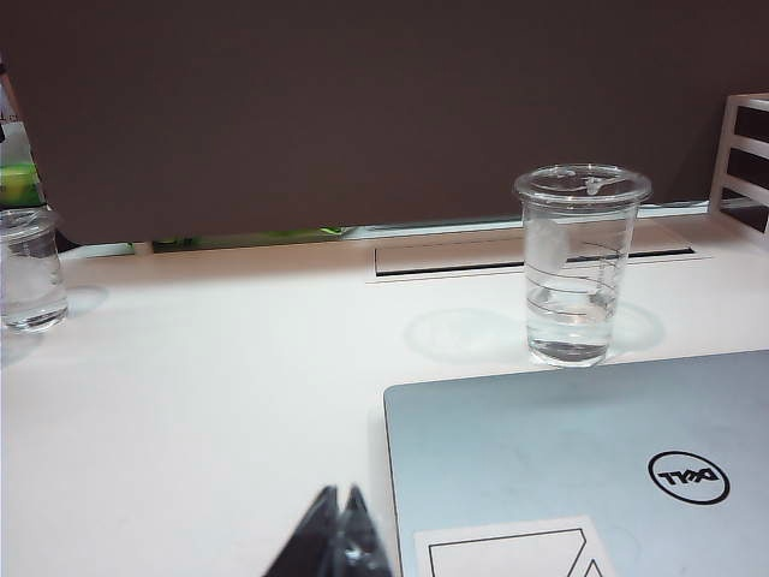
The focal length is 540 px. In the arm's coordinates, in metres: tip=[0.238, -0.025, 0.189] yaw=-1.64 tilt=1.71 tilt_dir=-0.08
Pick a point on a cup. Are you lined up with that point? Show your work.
Cup: pixel (579, 263)
Going straight down, the gripper lands: below the image
Offset right in the image ≈ 0.137 m
Offset up in the image ≈ 0.300 m
Image right, in the arm's axes = (cos(yaw), sin(yaw)) = (cos(-1.64), sin(-1.64)) = (-0.069, -0.998)
Image up, in the arm's axes = (-sin(yaw), cos(yaw)) = (0.998, -0.069)
Move = offset right × image right + offset up × image up = 0.137 × (-0.069, -0.998) + 0.300 × (0.998, -0.069) = (0.290, -0.157) m
Goal = tip + move = (0.238, -0.025) + (0.290, -0.157) = (0.528, -0.182) m
Length of the move = √(0.290² + (-0.157)²) = 0.330 m
Lined up (within 0.02 m)? 0.330 ≥ 0.02, so no
